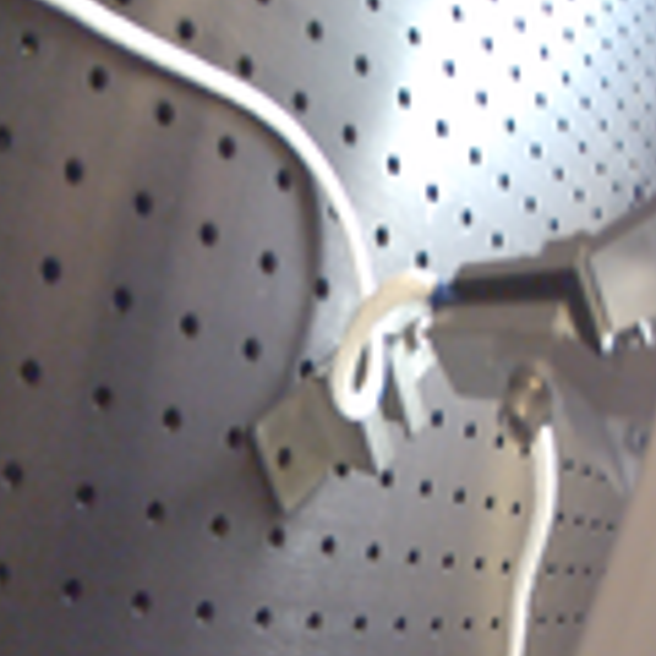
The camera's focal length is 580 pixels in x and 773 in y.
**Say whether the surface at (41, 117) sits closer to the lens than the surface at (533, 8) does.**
yes

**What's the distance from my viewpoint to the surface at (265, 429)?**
It's about 20.6 cm away.

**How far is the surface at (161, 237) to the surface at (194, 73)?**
Somewhere around 4.3 cm.

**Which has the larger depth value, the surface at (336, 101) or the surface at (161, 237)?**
The surface at (336, 101), I'd say.

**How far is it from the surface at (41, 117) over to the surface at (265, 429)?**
I get 11.2 cm.

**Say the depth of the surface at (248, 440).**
20.8 cm from the camera.

